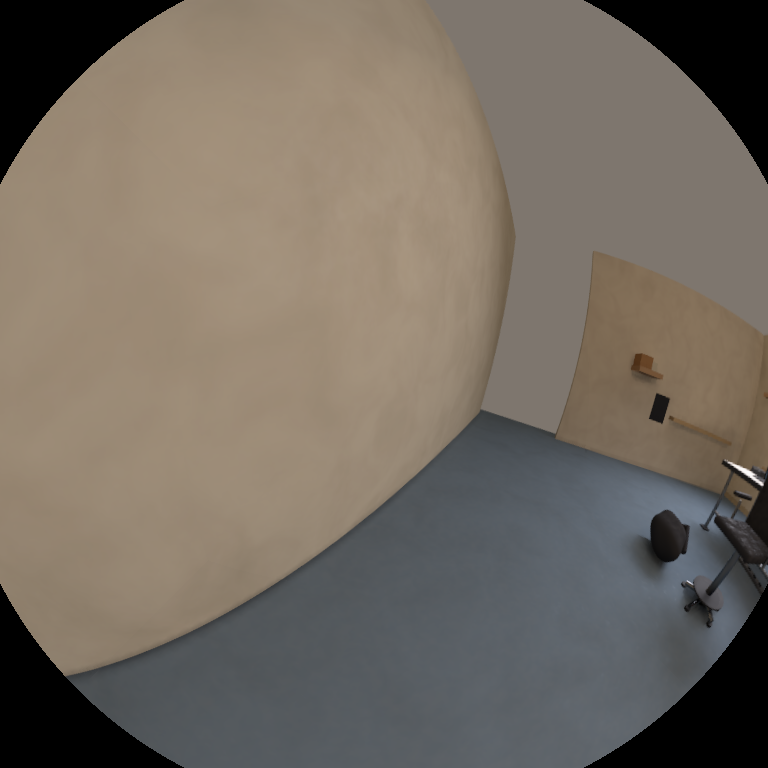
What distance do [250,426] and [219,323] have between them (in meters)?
0.25

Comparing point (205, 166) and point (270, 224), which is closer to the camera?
point (205, 166)

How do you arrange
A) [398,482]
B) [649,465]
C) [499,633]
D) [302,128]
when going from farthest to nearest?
[649,465] > [398,482] > [499,633] > [302,128]

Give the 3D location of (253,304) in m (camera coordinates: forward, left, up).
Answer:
(0.466, 0.264, 0.161)

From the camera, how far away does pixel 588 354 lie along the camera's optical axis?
9.778 feet

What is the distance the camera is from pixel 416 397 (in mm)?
1370

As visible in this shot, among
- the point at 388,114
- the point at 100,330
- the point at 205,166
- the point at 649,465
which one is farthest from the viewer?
the point at 649,465

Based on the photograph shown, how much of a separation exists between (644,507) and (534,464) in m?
1.42

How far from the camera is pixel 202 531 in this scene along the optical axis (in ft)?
1.50

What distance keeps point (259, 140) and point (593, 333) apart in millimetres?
4214

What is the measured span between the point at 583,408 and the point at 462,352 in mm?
2668

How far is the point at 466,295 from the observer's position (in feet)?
5.49

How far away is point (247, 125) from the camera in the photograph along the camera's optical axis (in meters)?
0.27

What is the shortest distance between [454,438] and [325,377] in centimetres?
226.3

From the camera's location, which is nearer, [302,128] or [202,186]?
[202,186]

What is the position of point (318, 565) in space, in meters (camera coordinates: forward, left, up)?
(0.893, 0.276, -0.766)

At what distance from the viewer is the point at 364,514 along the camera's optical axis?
1.25m

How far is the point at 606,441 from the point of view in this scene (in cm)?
287.4

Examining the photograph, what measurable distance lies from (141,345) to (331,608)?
1.00m

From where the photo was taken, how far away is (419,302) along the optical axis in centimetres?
109.1

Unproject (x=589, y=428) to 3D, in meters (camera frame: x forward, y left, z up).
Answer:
(3.027, -3.083, -0.668)

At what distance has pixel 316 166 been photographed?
0.45 m

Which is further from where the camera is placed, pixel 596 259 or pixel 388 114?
pixel 596 259
